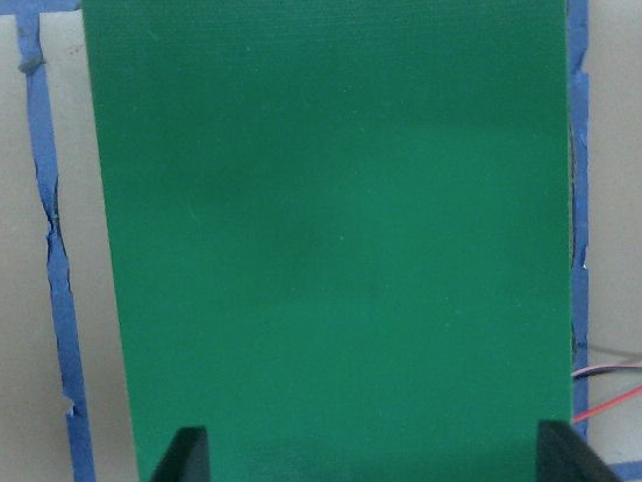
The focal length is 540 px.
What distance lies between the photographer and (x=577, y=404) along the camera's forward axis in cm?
26.2

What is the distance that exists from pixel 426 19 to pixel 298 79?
0.044m

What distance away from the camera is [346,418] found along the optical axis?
0.184 meters

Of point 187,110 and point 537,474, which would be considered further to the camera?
point 187,110

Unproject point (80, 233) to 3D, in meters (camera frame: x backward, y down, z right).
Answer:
(-0.242, -0.003, -0.107)

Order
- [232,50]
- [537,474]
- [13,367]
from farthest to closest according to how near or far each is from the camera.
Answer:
[13,367] > [232,50] > [537,474]

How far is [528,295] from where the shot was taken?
179mm

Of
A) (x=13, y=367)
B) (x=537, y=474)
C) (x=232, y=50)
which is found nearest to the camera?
(x=537, y=474)

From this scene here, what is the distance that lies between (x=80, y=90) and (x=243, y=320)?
133mm

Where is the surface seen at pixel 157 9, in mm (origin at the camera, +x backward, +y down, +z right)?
(-163, -70, -49)

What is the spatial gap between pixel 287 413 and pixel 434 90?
0.382 ft

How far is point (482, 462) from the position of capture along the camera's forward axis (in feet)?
0.614

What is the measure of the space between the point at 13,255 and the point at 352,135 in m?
0.167

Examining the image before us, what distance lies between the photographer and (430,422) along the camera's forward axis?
0.606 feet

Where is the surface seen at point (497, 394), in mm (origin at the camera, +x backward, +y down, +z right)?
(-184, 52, 60)

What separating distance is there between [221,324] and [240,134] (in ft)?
0.201

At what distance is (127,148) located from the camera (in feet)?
0.548

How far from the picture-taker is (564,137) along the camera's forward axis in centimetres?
17.3

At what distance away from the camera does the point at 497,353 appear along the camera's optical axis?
0.596ft

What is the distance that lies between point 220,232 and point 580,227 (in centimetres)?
17.3

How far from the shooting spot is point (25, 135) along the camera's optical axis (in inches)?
9.27

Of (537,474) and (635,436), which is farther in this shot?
(635,436)

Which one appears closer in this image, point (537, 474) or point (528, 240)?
point (537, 474)
